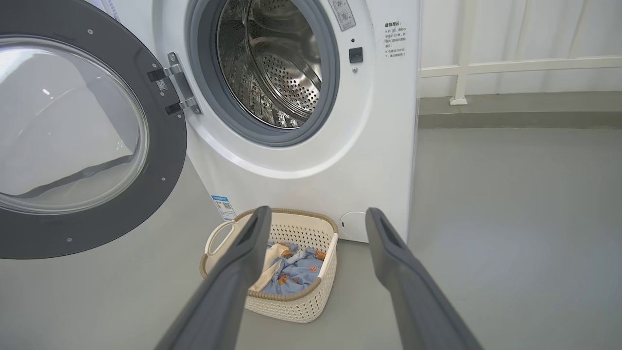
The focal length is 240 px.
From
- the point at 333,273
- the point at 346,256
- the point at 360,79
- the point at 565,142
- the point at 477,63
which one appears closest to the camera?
the point at 360,79

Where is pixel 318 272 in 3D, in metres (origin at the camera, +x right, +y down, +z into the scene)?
(0.019, 0.207, 0.503)

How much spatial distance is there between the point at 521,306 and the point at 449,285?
12.4 centimetres

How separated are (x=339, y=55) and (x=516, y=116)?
93.5 cm

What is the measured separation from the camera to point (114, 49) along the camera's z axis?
41.4cm

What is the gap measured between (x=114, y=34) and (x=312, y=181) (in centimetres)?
46.0

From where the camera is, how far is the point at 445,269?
526 mm

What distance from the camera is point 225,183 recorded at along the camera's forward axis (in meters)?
0.675

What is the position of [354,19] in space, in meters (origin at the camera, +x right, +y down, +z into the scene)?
(0.067, -0.226, 0.350)

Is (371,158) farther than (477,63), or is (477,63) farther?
(477,63)

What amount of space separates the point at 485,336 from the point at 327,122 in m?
0.478

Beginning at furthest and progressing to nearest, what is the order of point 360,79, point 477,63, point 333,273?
1. point 477,63
2. point 333,273
3. point 360,79

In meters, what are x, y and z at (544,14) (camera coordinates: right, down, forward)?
(0.863, -0.583, 0.826)

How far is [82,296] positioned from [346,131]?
860mm

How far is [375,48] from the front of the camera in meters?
0.348

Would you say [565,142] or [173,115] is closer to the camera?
[173,115]

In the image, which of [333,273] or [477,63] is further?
[477,63]

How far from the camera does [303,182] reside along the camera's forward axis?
1.835 ft

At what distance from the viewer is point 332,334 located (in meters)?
0.461

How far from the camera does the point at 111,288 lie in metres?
0.664

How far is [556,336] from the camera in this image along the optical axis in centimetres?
38.1

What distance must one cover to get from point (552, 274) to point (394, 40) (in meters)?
0.560

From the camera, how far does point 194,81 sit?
519mm
